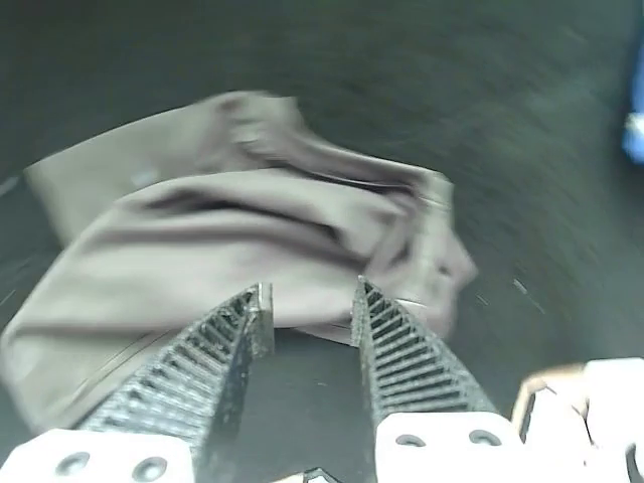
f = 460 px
> which one is more distant the grey shirt at 232,231 or the spot at pixel 174,382
(A) the spot at pixel 174,382 (B) the grey shirt at 232,231
B
> Quick one: depth of the spot at pixel 390,263?
(A) 17 cm (B) 30 cm
B
> Find the depth of the spot at pixel 455,104.
(A) 32 cm (B) 23 cm
A
> What is the depth value of the spot at pixel 285,222?
(A) 43 cm (B) 30 cm
B
